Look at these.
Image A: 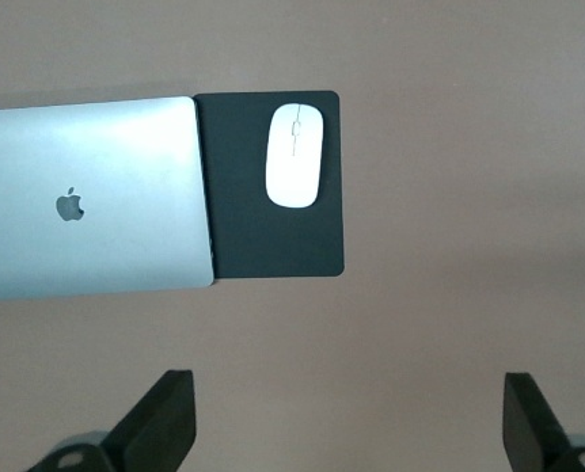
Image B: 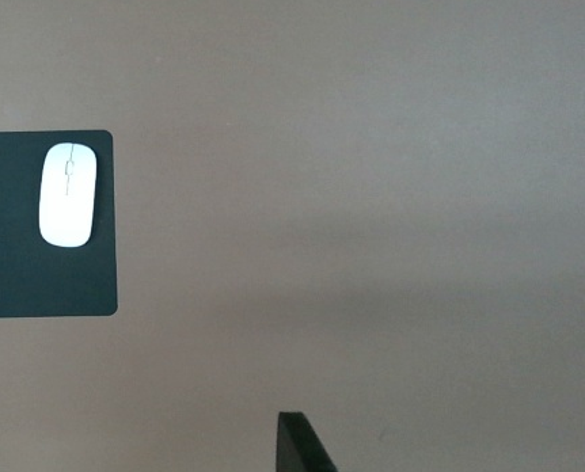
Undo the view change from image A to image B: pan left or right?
left
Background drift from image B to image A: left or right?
right
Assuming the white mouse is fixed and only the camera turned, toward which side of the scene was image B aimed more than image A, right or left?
right
